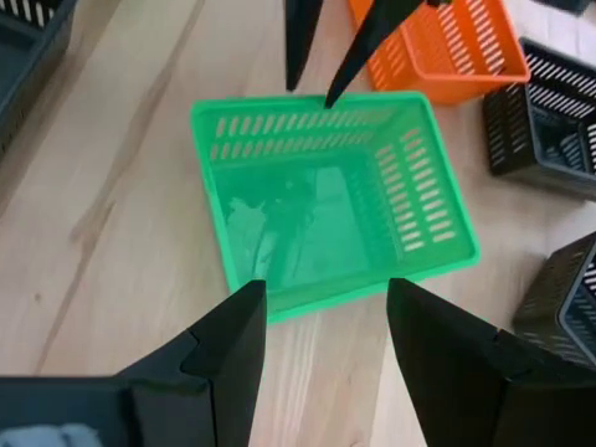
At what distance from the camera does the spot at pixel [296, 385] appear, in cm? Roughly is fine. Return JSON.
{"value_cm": 23}
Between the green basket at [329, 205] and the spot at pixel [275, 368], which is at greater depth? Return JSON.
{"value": "green basket at [329, 205]"}
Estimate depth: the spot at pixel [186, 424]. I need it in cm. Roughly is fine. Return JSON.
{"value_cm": 5}
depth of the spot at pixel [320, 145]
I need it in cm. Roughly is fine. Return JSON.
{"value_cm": 27}
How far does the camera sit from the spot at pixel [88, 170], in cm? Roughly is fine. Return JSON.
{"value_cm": 22}
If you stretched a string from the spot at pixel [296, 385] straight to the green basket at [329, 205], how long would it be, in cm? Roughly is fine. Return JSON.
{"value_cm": 12}
